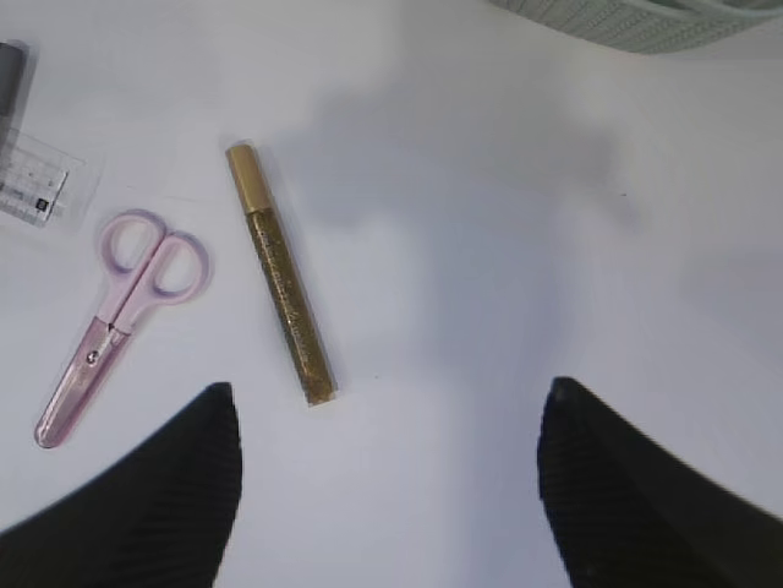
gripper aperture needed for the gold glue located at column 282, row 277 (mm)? 15 mm
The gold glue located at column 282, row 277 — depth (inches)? 11.2 in
